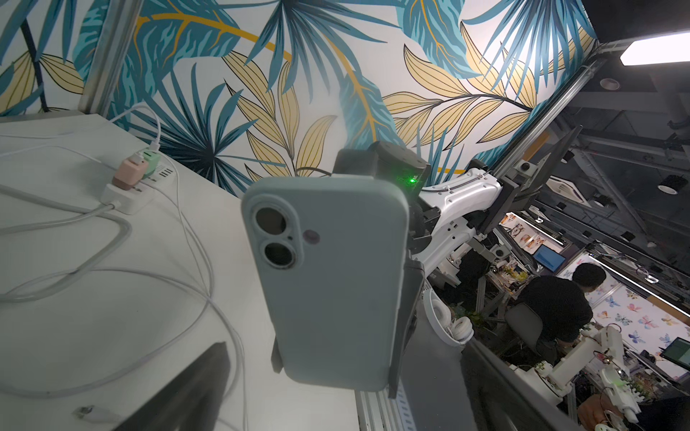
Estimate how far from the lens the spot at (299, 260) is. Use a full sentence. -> From where the picture was taken, the spot at (299, 260) is about 4.5 in away.
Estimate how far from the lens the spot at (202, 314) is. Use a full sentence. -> From where the picture was taken, the spot at (202, 314) is about 14.4 in away.
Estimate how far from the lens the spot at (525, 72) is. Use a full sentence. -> From where the picture was taken, the spot at (525, 72) is about 27.3 in away.
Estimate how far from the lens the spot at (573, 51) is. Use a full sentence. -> From where the picture was taken, the spot at (573, 51) is about 27.2 in away.
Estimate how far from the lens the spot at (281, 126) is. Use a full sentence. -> From where the picture was taken, the spot at (281, 126) is about 26.5 in away.
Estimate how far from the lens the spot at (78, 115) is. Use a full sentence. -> From where the picture was taken, the spot at (78, 115) is about 21.7 in away.
